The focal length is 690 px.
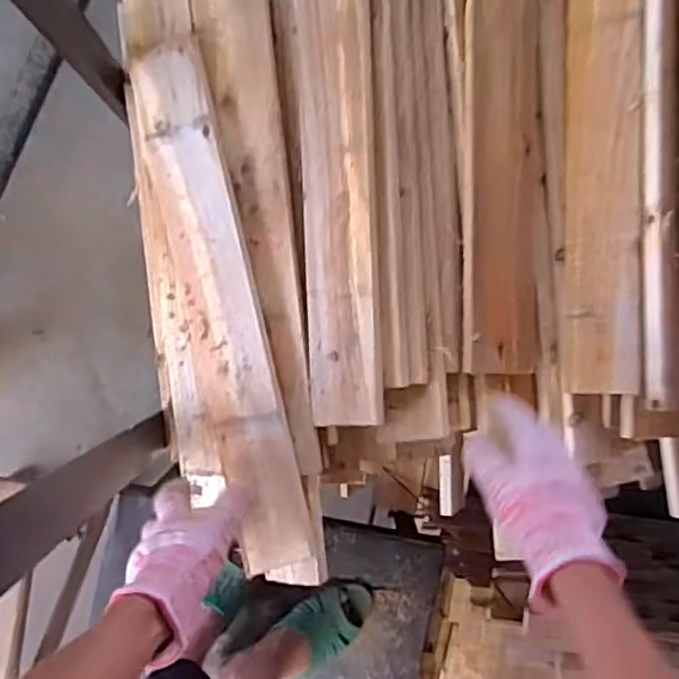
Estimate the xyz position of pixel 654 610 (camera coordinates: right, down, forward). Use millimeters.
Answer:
(459, 395, 952)

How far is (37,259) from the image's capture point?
1.638 meters

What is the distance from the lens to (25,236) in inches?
64.07

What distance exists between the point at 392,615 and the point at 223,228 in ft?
2.144

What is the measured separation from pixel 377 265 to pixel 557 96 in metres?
0.252

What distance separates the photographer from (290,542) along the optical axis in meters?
0.657

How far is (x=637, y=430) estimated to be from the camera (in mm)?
645

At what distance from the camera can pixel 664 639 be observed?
0.893m

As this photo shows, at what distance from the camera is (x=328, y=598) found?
100.2 cm

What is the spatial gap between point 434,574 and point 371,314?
558 millimetres

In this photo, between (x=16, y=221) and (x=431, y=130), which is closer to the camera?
(x=431, y=130)

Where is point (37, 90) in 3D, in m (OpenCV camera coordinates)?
(-0.599, -0.500, 1.497)

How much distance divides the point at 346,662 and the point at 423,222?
2.311ft

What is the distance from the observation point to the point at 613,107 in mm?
649

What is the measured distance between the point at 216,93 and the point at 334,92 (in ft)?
0.374

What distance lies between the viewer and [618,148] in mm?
646

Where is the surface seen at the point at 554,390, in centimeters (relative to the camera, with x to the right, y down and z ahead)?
(21.9, 5.2, 68.5)

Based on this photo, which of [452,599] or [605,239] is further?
[452,599]

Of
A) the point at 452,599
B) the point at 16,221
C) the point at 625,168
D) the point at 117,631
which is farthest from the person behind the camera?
the point at 16,221

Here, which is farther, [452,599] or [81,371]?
[81,371]

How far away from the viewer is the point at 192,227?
679mm

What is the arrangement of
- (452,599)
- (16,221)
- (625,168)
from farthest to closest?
(16,221) → (452,599) → (625,168)

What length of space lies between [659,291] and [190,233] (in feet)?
1.447
